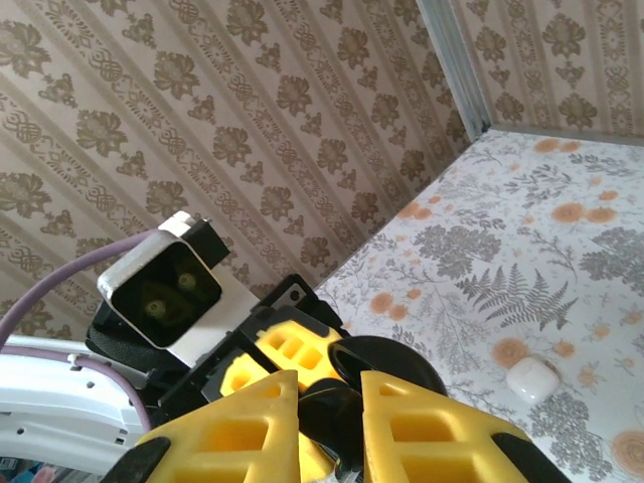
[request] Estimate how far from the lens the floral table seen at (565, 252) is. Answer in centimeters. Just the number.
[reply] 52.5
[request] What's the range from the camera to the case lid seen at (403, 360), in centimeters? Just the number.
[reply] 12.2
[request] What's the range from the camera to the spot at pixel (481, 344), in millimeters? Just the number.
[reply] 497
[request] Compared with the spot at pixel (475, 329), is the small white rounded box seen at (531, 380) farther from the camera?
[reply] no
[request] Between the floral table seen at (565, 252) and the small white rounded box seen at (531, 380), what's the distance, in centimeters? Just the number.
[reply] 19.9
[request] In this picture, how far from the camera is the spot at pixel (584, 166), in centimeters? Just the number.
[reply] 61.1
